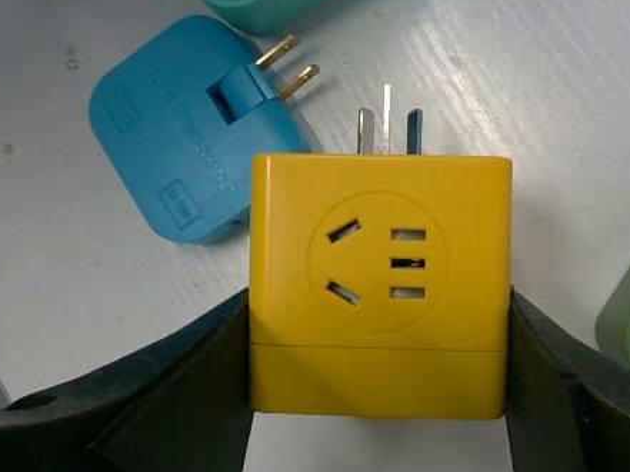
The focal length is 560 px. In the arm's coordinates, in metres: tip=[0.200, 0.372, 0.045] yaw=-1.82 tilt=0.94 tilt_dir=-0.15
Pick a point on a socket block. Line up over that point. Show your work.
Socket block: pixel (380, 256)
Where the gripper would land: (380, 303)
Error right in the picture ≈ 0.005 m
Error up in the picture ≈ 0.012 m
Picture right, in the arm's axes = (cos(yaw), sin(yaw)) = (cos(-1.82), sin(-1.82)) = (-0.247, -0.969)
Picture up, in the arm's axes = (-sin(yaw), cos(yaw)) = (0.969, -0.247)
Move = error right × picture right + error up × picture up = 0.005 × (-0.247, -0.969) + 0.012 × (0.969, -0.247) = (0.010, -0.008) m
New position = tip + move = (0.200, 0.372) + (0.010, -0.008) = (0.210, 0.364) m
Distance to move = √(0.010² + (-0.008)²) = 0.013 m
Lined up before moving (within 0.02 m)? 0.013 < 0.02, so yes
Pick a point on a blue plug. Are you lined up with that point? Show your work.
Blue plug: pixel (183, 115)
Where the gripper would land: (380, 303)
Error right in the picture ≈ -0.067 m
Error up in the picture ≈ 0.057 m
Picture right, in the arm's axes = (cos(yaw), sin(yaw)) = (cos(-1.82), sin(-1.82)) = (-0.247, -0.969)
Picture up, in the arm's axes = (-sin(yaw), cos(yaw)) = (0.969, -0.247)
Move = error right × picture right + error up × picture up = -0.067 × (-0.247, -0.969) + 0.057 × (0.969, -0.247) = (0.072, 0.051) m
New position = tip + move = (0.200, 0.372) + (0.072, 0.051) = (0.272, 0.423) m
Distance to move = √(0.072² + 0.051²) = 0.088 m
Lined up (within 0.02 m)? 0.088 ≥ 0.02, so no
